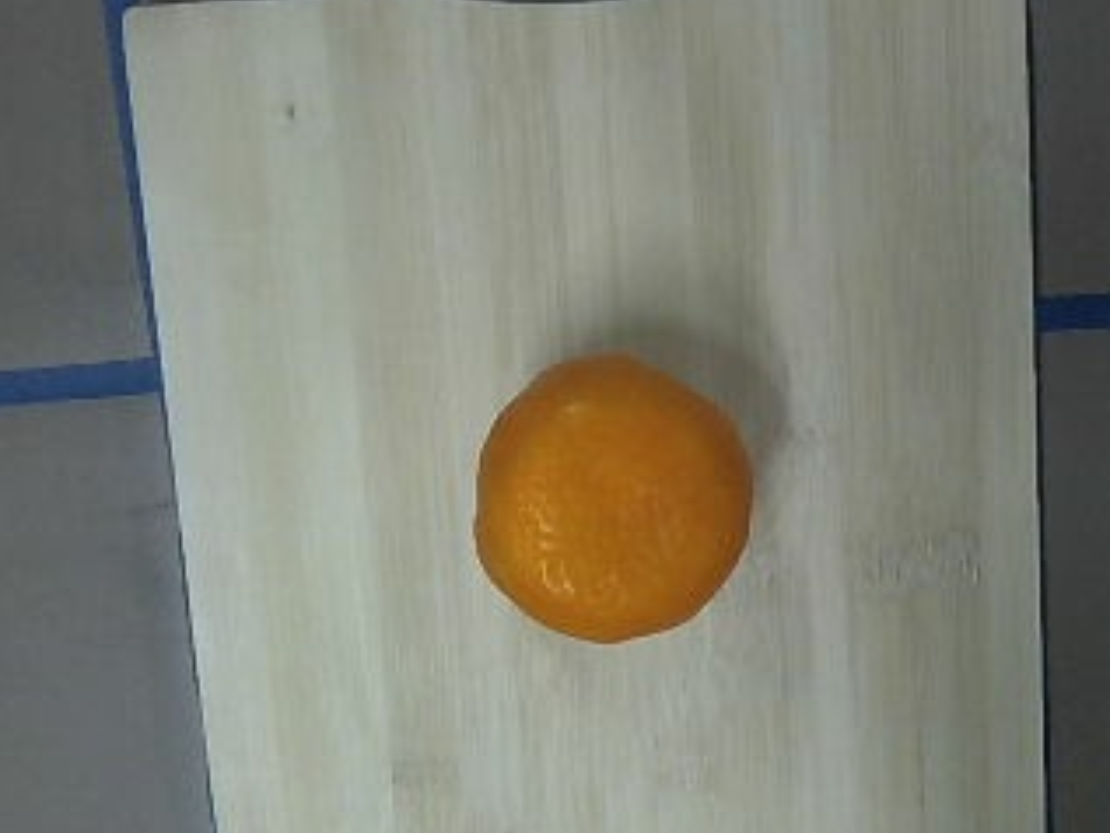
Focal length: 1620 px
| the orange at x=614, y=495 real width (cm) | 6.9 |
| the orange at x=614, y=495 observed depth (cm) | 39.1 |
